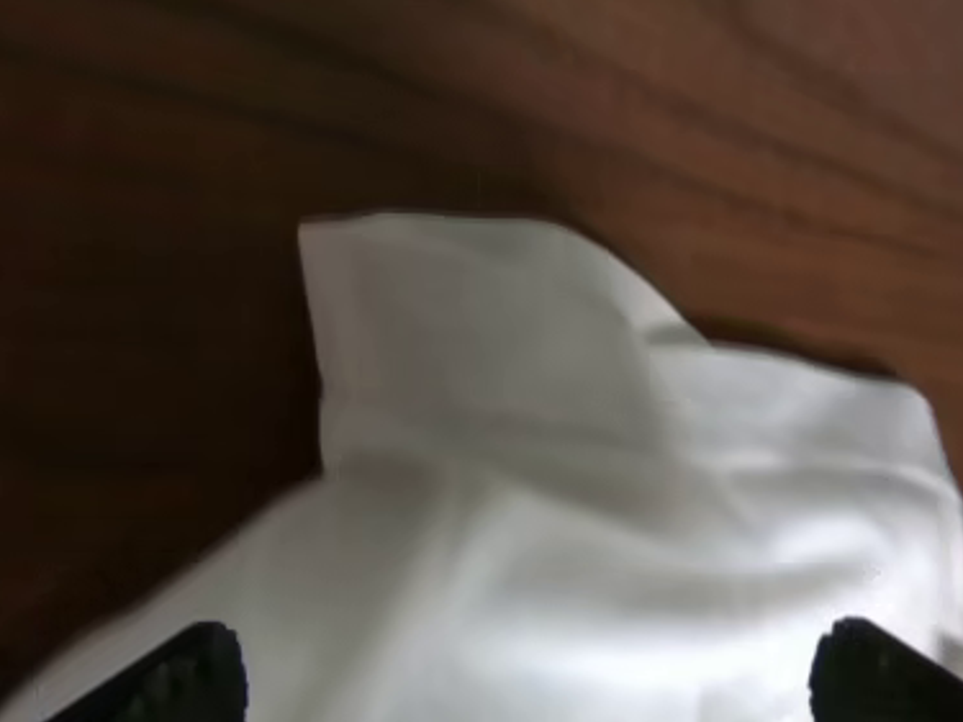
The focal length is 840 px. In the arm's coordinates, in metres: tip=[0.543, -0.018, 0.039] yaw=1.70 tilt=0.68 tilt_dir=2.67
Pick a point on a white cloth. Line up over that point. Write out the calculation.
White cloth: pixel (530, 607)
Going straight down, the gripper lands at: (420, 604)
Error right in the picture ≈ 0.019 m
Error up in the picture ≈ -0.001 m
Picture right, in the arm's axes = (cos(yaw), sin(yaw)) = (cos(1.70), sin(1.70)) = (-0.129, 0.992)
Picture up, in the arm's axes = (-sin(yaw), cos(yaw)) = (-0.992, -0.129)
Move = error right × picture right + error up × picture up = 0.019 × (-0.129, 0.992) + (-0.001) × (-0.992, -0.129) = (-0.001, 0.019) m
Target = tip + move = (0.543, -0.018) + (-0.001, 0.019) = (0.542, 0.001) m
Length of the move = √((-0.001)² + 0.019²) = 0.019 m
Lined up already (within 0.02 m)? 0.019 < 0.02, so yes
